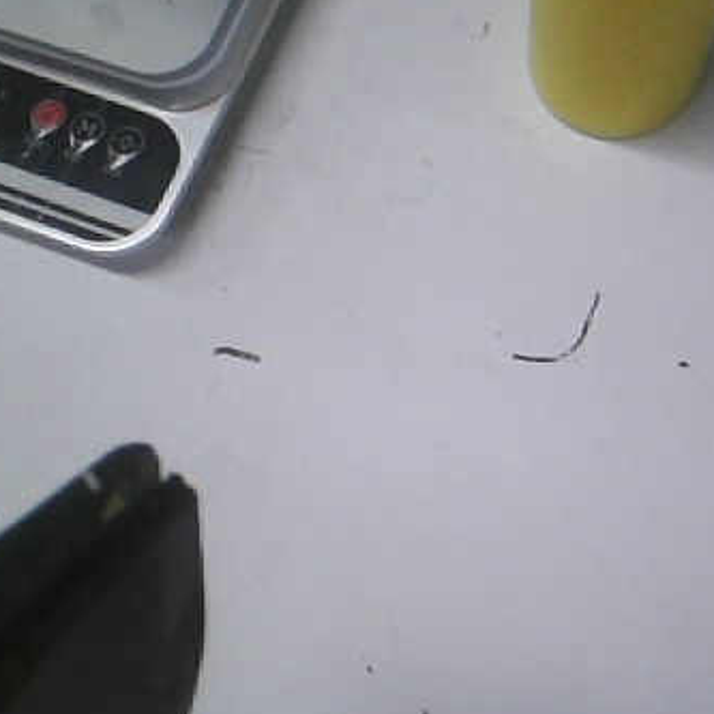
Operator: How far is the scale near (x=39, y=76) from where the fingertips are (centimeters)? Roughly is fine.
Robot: around 31 cm
